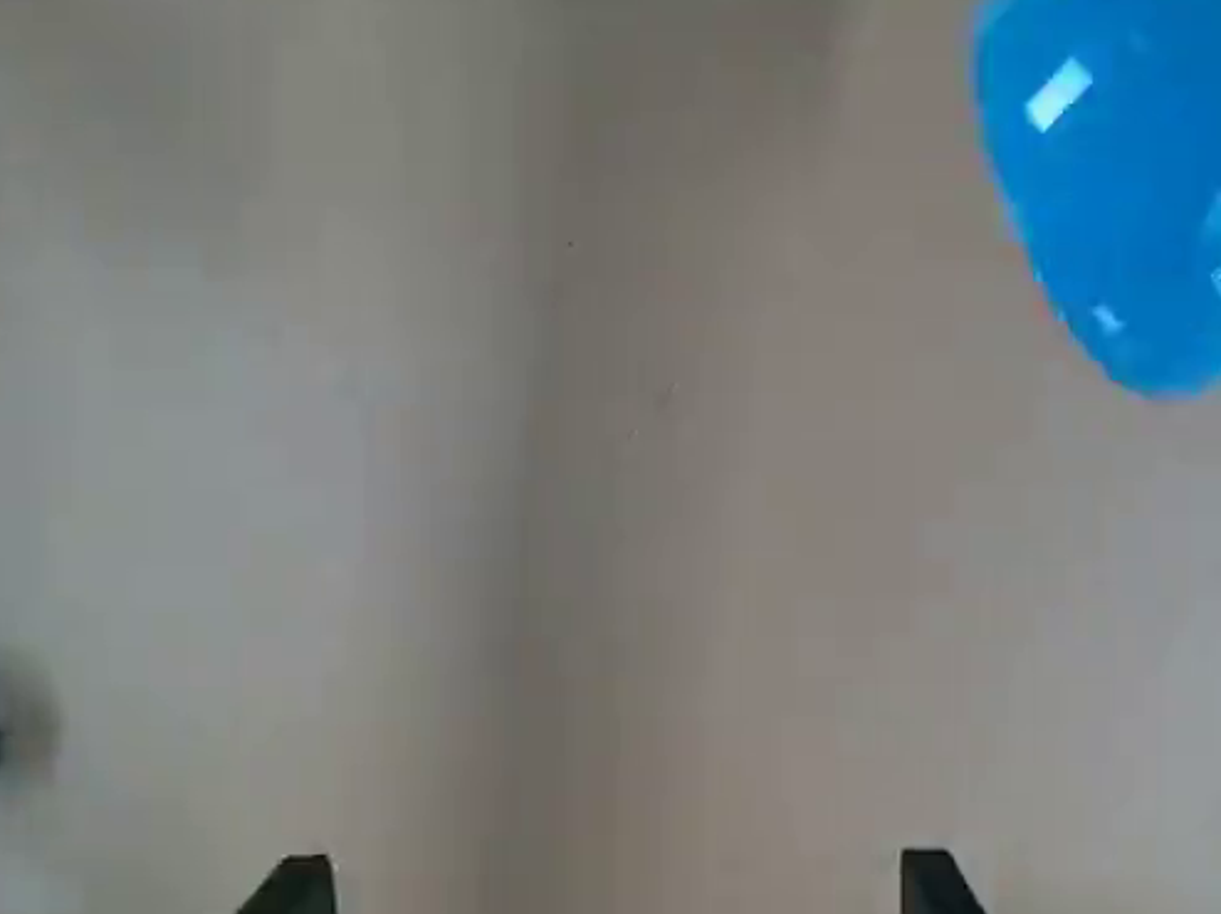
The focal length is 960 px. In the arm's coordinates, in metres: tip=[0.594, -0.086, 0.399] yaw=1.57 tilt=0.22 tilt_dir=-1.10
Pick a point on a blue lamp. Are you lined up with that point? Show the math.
Blue lamp: at (1209, 164)
Going straight down, the gripper lands at: (808, 470)
Offset right in the picture ≈ 0.102 m
Offset up in the picture ≈ 0.115 m
Picture right, in the arm's axes = (cos(yaw), sin(yaw)) = (cos(1.57), sin(1.57)) = (0.001, 1.000)
Picture up, in the arm's axes = (-sin(yaw), cos(yaw)) = (-1.000, 0.001)
Move = offset right × picture right + offset up × picture up = 0.102 × (0.001, 1.000) + 0.115 × (-1.000, 0.001) = (-0.115, 0.102) m
New position = tip + move = (0.594, -0.086) + (-0.115, 0.102) = (0.479, 0.016) m
Distance to move = √((-0.115)² + 0.102²) = 0.154 m
Lined up (within 0.02 m)? 0.154 ≥ 0.02, so no
